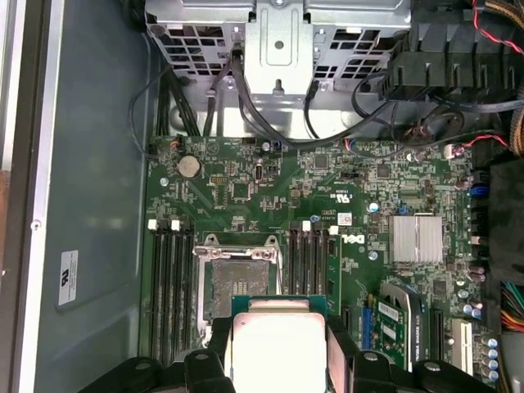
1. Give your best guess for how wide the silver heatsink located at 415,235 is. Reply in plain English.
The silver heatsink located at 415,235 is approximately 47 millimeters in width.
